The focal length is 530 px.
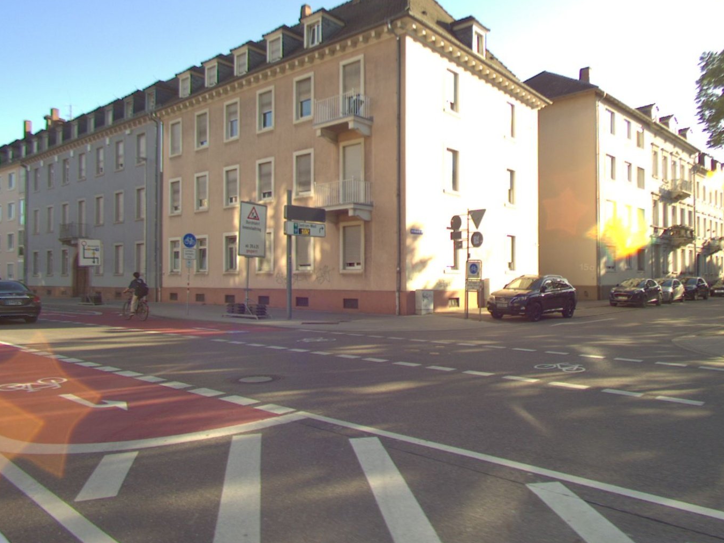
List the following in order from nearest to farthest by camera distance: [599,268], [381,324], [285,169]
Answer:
[381,324] → [285,169] → [599,268]

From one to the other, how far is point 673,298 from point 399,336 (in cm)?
2462

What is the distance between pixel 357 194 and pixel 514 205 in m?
9.68

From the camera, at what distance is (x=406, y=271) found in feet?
67.4

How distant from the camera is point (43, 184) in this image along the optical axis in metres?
45.5

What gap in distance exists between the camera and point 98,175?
1542 inches

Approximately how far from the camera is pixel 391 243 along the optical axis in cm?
2102

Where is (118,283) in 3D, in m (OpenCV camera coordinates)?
(-16.05, 0.74, 36.67)

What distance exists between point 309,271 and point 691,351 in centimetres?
1633

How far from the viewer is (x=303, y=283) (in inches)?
964

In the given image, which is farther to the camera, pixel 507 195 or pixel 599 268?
pixel 599 268

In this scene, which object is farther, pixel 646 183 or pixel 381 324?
pixel 646 183

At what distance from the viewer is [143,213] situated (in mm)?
34810

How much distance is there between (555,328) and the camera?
1670cm

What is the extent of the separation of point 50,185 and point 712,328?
46926 mm

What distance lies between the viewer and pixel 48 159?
4461 centimetres

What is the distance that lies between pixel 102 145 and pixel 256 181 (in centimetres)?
1784

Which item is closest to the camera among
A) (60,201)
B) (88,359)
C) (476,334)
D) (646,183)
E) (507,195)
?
(88,359)

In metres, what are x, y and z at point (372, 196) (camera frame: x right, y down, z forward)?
(0.48, -2.95, 21.72)

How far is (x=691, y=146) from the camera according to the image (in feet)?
150

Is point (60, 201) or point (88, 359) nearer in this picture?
point (88, 359)

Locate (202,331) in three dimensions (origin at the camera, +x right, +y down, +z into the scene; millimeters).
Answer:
(-4423, 1639, 15376)

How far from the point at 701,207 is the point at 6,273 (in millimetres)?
65170
